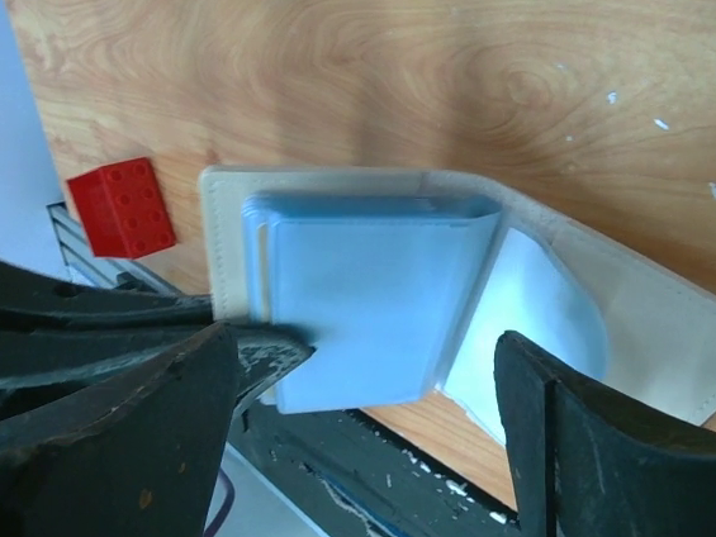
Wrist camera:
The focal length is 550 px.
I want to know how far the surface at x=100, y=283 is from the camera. 59.3 cm
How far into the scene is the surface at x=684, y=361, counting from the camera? 14.3 cm
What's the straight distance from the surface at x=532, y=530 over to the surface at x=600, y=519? 3.9 cm
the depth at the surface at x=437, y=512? 26.4 cm
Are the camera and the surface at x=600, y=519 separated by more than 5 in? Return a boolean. false
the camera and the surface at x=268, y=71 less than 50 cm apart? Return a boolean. true
